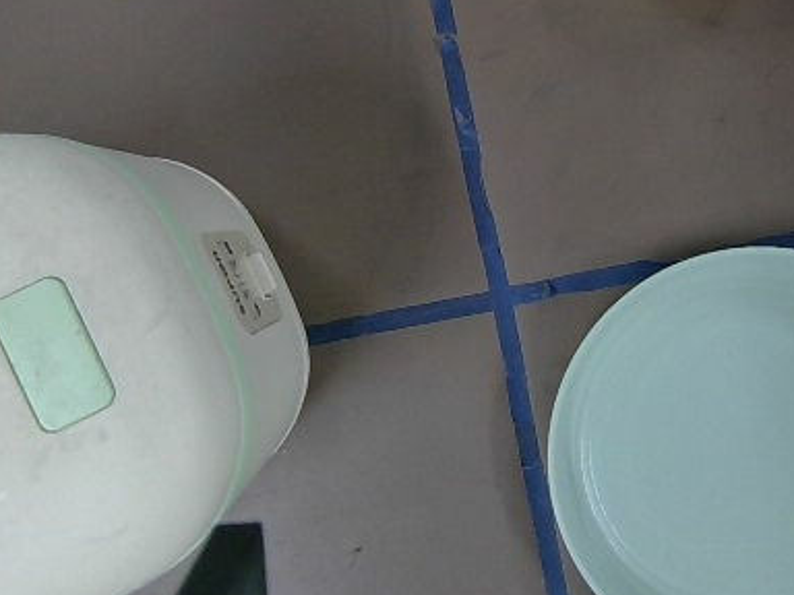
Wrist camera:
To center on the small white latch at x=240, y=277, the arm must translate left.
